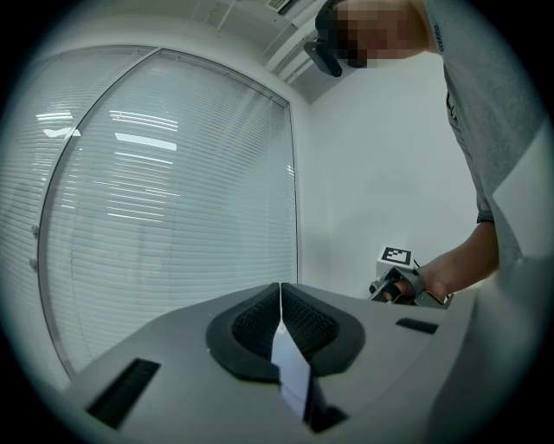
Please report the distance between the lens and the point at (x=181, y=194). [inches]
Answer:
The camera is 15.7in from the point at (x=181, y=194).
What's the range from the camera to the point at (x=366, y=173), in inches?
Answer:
Its depth is about 26.9in.
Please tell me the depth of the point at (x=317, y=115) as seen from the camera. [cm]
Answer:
I'd say 102.7cm.
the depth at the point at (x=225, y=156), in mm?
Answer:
526mm from the camera.
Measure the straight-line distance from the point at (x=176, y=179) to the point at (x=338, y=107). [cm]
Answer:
My estimate is 128.7cm.
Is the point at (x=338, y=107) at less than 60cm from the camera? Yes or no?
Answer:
No
